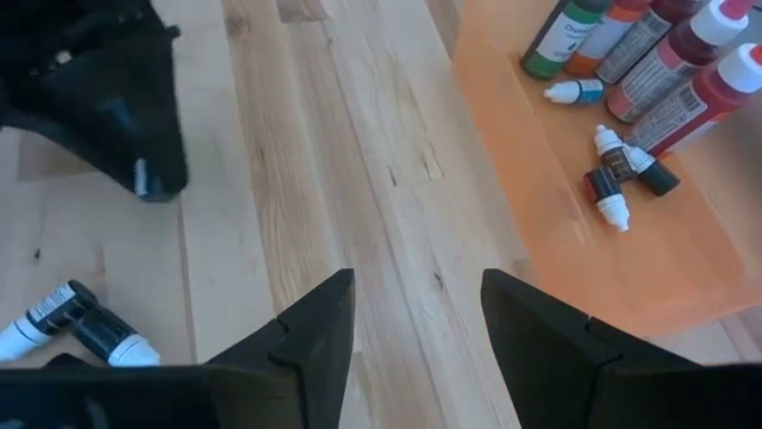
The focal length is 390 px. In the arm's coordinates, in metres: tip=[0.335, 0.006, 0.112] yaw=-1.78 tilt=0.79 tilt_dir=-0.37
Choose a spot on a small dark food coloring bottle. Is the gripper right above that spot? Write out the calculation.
Small dark food coloring bottle: pixel (54, 315)
Where the gripper would land: (365, 338)
Error right in the image ≈ -0.158 m
Error up in the image ≈ 0.005 m
Image right, in the arm's axes = (cos(yaw), sin(yaw)) = (cos(-1.78), sin(-1.78)) = (-0.208, -0.978)
Image up, in the arm's axes = (-sin(yaw), cos(yaw)) = (0.978, -0.208)
Move = error right · image right + error up · image up = -0.158 · (-0.208, -0.978) + 0.005 · (0.978, -0.208) = (0.038, 0.153) m
New position = tip + move = (0.335, 0.006) + (0.038, 0.153) = (0.373, 0.159) m
Distance to move = √(0.038² + 0.153²) = 0.158 m
Lined up (within 0.02 m)? 0.158 ≥ 0.02, so no
